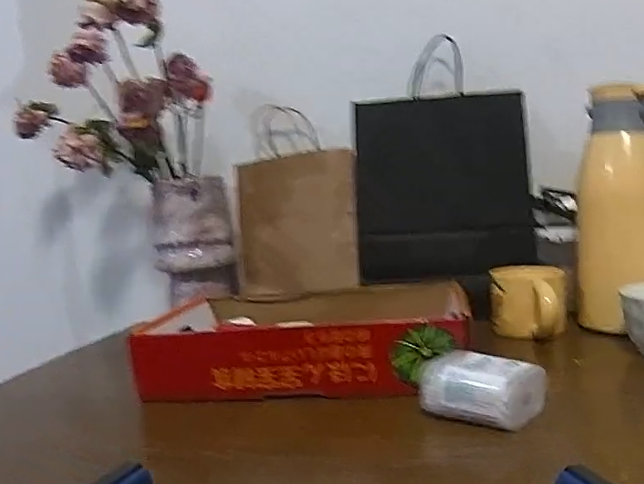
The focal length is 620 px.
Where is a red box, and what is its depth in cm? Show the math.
Position in the image: (346, 341)
Endpoints: (130, 357), (468, 335)
Span in the image = √((468 - 130)² + (357 - 335)²) = 339 px
Actual span ≈ 32.5 cm
Distance from the camera = focal length × actual span / span in the image = 620 × 32.5 / 339 = 59.4 cm
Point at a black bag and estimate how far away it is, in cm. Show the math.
Position in the image: (438, 165)
Endpoints: (355, 182), (528, 173)
Span in the image = √((528 - 355)² + (182 - 173)²) = 173 px
Actual span ≈ 24.9 cm
Distance from the camera = focal length × actual span / span in the image = 620 × 24.9 / 173 = 89.2 cm
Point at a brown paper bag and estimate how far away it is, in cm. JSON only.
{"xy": [296, 195], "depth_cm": 95.1}
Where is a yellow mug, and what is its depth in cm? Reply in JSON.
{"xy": [526, 296], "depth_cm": 72.9}
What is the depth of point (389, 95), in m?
0.947
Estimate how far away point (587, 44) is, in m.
0.868
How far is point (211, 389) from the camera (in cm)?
58.1
